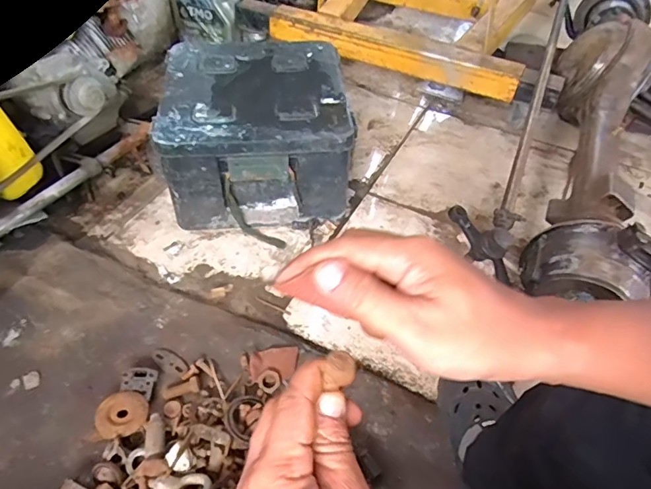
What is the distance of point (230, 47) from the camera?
993mm

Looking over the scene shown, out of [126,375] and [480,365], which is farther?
[126,375]

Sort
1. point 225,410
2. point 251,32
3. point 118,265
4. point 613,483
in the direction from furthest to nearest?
point 251,32 → point 118,265 → point 225,410 → point 613,483

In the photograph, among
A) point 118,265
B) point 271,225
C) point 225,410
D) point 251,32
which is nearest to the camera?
point 225,410

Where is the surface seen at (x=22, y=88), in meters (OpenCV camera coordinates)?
(-0.509, -0.262, 0.791)

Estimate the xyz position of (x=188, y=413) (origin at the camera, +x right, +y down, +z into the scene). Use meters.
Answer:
(-0.203, 0.251, 0.699)

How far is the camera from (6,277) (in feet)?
2.736

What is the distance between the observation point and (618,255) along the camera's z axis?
656 mm

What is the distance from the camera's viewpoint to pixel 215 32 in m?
1.287

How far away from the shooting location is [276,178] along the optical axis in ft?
2.937

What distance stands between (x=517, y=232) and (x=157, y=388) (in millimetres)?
757

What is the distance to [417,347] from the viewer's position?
9.22 inches

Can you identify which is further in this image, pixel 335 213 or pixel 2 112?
pixel 335 213

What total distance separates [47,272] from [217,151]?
0.373 metres

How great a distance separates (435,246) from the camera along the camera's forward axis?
0.812ft

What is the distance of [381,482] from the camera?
66.2 centimetres

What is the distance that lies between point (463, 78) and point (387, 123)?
0.212 m

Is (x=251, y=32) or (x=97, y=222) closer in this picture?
(x=97, y=222)

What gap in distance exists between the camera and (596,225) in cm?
70.7

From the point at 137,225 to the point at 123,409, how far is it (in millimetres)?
405

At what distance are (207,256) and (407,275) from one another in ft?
2.403

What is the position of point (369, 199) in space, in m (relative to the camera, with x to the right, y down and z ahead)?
(0.098, -0.101, 1.048)

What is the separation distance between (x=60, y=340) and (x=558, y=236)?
81.6 centimetres
